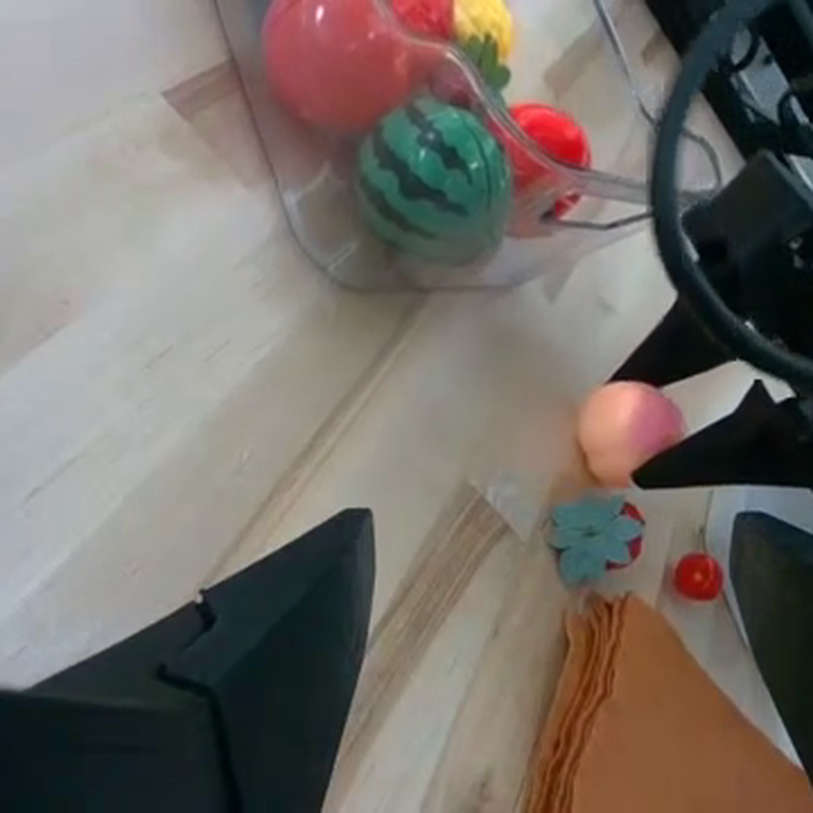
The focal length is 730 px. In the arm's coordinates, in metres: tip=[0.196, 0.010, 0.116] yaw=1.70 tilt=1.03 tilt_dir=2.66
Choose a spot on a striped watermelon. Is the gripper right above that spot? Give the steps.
Striped watermelon: pixel (434, 181)
Spot straight below the gripper: (207, 628)
Offset right in the picture ~ 0.041 m
Offset up in the picture ~ 0.151 m
Picture right, in the arm's axes = (cos(yaw), sin(yaw)) = (cos(1.70), sin(1.70)) = (-0.129, 0.992)
Picture up, in the arm's axes = (-sin(yaw), cos(yaw)) = (-0.992, -0.129)
Move = offset right * picture right + offset up * picture up = 0.041 * (-0.129, 0.992) + 0.151 * (-0.992, -0.129) = (-0.155, 0.021) m
Target = tip + move = (0.196, 0.010) + (-0.155, 0.021) = (0.041, 0.031) m
Distance to move = sqrt((-0.155)**2 + 0.021**2) = 0.156 m
Lined up (within 0.02 m)? 0.156 >= 0.02, so no
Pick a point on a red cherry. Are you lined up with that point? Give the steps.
Red cherry: pixel (696, 572)
Spot straight below the gripper: (207, 628)
Offset right in the picture ~ 0.228 m
Offset up in the picture ~ 0.047 m
Picture right, in the arm's axes = (cos(yaw), sin(yaw)) = (cos(1.70), sin(1.70)) = (-0.129, 0.992)
Picture up, in the arm's axes = (-sin(yaw), cos(yaw)) = (-0.992, -0.129)
Move = offset right * picture right + offset up * picture up = 0.228 * (-0.129, 0.992) + 0.047 * (-0.992, -0.129) = (-0.076, 0.220) m
Target = tip + move = (0.196, 0.010) + (-0.076, 0.220) = (0.120, 0.230) m
Distance to move = sqrt((-0.076)**2 + 0.220**2) = 0.233 m
Lined up (within 0.02 m)? 0.233 >= 0.02, so no
